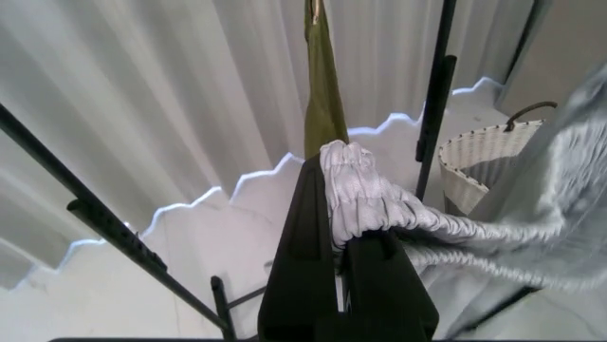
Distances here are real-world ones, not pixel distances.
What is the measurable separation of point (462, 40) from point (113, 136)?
1.543 meters

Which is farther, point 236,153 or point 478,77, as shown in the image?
point 478,77

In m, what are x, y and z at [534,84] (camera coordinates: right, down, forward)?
(1.081, -0.410, 1.404)

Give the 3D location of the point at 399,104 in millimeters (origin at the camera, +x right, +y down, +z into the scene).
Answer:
(513, -355, 1584)

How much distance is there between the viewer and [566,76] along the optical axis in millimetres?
1276

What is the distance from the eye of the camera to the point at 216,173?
137.6 centimetres

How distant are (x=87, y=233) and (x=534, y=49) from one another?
212.8cm

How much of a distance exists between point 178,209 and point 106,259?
1.153 feet

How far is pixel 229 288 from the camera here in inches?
45.15

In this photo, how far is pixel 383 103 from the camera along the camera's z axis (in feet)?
4.977

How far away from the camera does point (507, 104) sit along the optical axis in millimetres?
1553

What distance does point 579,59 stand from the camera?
47.92 inches

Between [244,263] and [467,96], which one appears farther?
[467,96]

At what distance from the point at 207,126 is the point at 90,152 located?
41.5 centimetres

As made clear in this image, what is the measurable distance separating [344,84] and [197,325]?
3.628 ft

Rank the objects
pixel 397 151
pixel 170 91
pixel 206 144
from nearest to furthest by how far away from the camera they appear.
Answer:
pixel 170 91 → pixel 206 144 → pixel 397 151

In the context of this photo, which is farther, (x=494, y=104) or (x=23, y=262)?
(x=494, y=104)

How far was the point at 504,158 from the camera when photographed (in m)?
0.971

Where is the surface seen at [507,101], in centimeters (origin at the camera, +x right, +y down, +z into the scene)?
(105.4, -36.4, 154.8)

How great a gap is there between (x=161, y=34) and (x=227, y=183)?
683 millimetres

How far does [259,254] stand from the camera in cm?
122.3

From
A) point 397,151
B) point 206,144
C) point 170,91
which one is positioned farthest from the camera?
point 397,151

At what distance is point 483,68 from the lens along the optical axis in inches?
64.94
